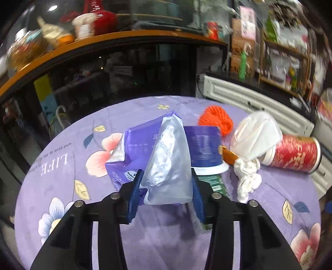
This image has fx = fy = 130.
Can you tell me whether the purple cup seen at column 204, row 145 or the floral lilac tablecloth seen at column 62, row 176 is closer to the camera?
Answer:
The purple cup
What's the length of the vector from the floral lilac tablecloth seen at column 62, row 176 to the shelf seen at column 116, row 39? (in centimetres)
Answer:
Approx. 49.2 centimeters
Roughly how far is the purple cup seen at column 204, row 145 from the crumpled purple-and-silver plastic pouch seen at column 166, row 157 in the actual scene? (in centimetres)
Answer:
Approx. 7.1 centimeters
Next: depth of the shelf seen at column 116, row 39 minus depth of the point at column 221, row 111. (in centimetres)
Answer:
Approx. 7.7 centimeters
What is the distance between the camera and the green box seen at column 215, row 184? (in centimetres)
Answer:
Approx. 13.7 centimeters
